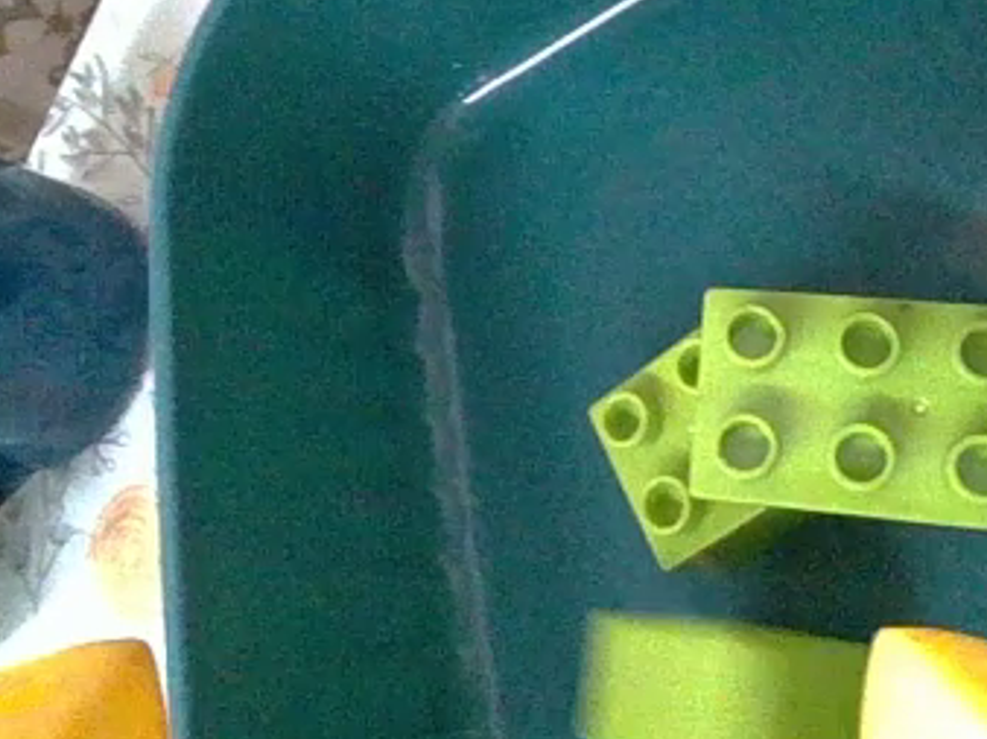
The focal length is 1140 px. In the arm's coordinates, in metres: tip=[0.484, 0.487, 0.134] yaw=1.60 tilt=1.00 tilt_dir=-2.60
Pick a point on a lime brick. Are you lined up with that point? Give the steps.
Lime brick: pixel (722, 720)
Spot straight below the gripper: (935, 693)
Offset right in the picture ≈ -0.018 m
Offset up in the picture ≈ -0.002 m
Picture right, in the arm's axes = (cos(yaw), sin(yaw)) = (cos(1.60), sin(1.60)) = (-0.029, 1.000)
Picture up, in the arm's axes = (-sin(yaw), cos(yaw)) = (-1.000, -0.029)
Move = offset right * picture right + offset up * picture up = -0.018 * (-0.029, 1.000) + (-0.002) * (-1.000, -0.029) = (0.003, -0.018) m
New position = tip + move = (0.484, 0.487) + (0.003, -0.018) = (0.487, 0.469) m
Distance to move = sqrt(0.003^2 + (-0.018)^2) = 0.018 m
Lined up (within 0.02 m)? 0.018 < 0.02, so yes
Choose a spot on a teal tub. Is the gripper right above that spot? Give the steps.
Teal tub: pixel (290, 287)
Spot straight below the gripper: (935, 693)
Offset right in the picture ≈ -0.102 m
Offset up in the picture ≈ 0.078 m
Picture right, in the arm's axes = (cos(yaw), sin(yaw)) = (cos(1.60), sin(1.60)) = (-0.029, 1.000)
Picture up, in the arm's axes = (-sin(yaw), cos(yaw)) = (-1.000, -0.029)
Move = offset right * picture right + offset up * picture up = -0.102 * (-0.029, 1.000) + 0.078 * (-1.000, -0.029) = (-0.075, -0.104) m
New position = tip + move = (0.484, 0.487) + (-0.075, -0.104) = (0.409, 0.383) m
Distance to move = sqrt((-0.075)^2 + (-0.104)^2) = 0.128 m
Lined up (within 0.02 m)? 0.128 >= 0.02, so no
